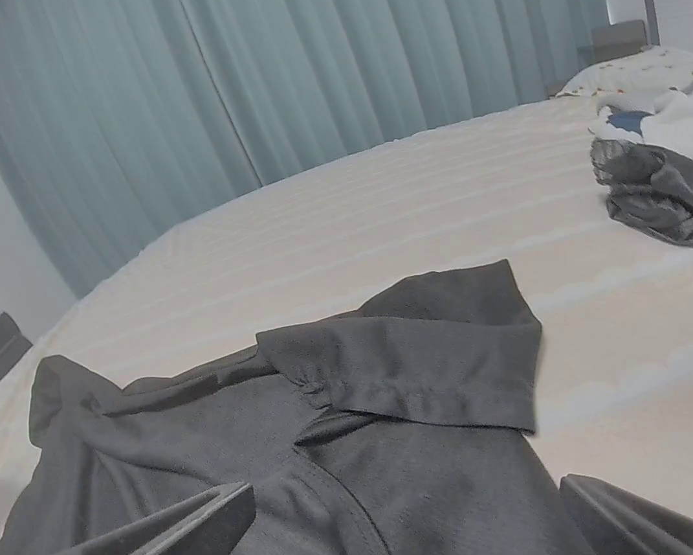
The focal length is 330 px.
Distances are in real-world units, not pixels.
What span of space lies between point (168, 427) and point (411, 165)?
0.592 m

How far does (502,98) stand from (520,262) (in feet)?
4.533

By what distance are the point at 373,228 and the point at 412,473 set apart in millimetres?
314

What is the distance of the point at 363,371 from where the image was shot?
0.520 feet

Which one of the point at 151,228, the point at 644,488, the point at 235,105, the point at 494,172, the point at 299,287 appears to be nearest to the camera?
the point at 644,488

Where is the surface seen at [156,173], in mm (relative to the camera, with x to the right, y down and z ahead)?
(-963, -530, 1590)

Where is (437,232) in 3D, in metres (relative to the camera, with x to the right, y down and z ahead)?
(0.090, -0.046, 0.326)

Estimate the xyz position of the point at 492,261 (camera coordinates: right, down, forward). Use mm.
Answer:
(113, -14, 245)

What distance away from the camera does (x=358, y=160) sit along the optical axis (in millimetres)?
934

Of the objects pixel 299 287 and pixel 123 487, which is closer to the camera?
pixel 123 487

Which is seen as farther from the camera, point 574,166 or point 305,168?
point 305,168

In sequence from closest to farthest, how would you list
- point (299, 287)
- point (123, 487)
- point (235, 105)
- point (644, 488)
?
1. point (644, 488)
2. point (123, 487)
3. point (299, 287)
4. point (235, 105)

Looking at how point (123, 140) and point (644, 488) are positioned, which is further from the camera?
point (123, 140)

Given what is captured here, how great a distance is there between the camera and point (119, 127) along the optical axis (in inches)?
58.31

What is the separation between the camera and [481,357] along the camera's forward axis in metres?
0.133

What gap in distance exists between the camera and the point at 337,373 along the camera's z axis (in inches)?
6.57

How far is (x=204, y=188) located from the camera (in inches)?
63.22

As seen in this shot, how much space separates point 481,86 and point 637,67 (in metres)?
0.703

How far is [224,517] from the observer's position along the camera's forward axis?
7.3 centimetres

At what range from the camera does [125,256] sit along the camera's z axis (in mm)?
1853

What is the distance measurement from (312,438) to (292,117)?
1.497 m

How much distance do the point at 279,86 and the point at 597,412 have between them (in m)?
1.568

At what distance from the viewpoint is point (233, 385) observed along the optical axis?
0.219 metres
